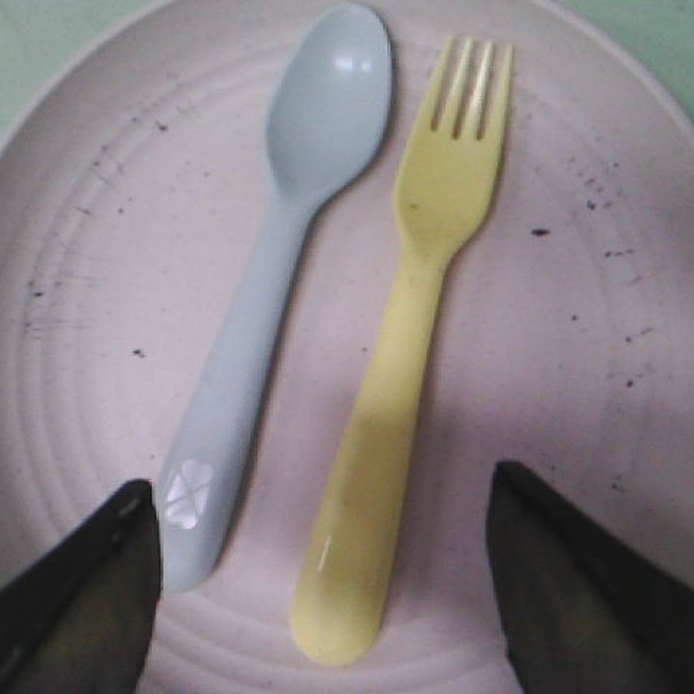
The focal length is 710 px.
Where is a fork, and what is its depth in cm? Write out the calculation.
Pixel: (415, 360)
Endpoints: (320, 663), (483, 42)
Apparent size = √((483 - 320)² + (663 - 42)²) = 642 px
True size ≈ 16.1 cm
Depth = focal length × true size / apparent size = 710 × 16.1 / 642 = 17.8 cm
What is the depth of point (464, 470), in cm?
18.1
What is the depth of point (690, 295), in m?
0.17
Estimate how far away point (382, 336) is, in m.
0.18
